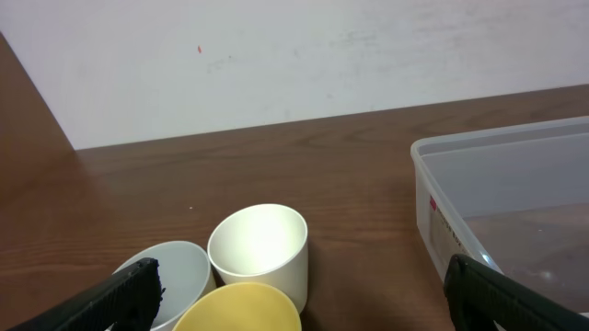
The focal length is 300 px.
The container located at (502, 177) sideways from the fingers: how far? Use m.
0.210m right, approximately.
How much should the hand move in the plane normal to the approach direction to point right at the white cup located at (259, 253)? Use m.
The gripper should go 0.034m left and 0.120m down.
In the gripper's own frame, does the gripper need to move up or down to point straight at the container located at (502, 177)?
Go down.
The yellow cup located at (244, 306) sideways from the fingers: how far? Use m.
0.033m left, approximately.
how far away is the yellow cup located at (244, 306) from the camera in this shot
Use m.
0.190m.
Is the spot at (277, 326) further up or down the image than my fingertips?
The spot at (277, 326) is further down in the image.
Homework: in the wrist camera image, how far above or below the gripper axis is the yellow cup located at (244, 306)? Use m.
Should be 0.092m down.
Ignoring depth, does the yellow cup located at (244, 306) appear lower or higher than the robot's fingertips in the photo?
The yellow cup located at (244, 306) is lower in the photo.
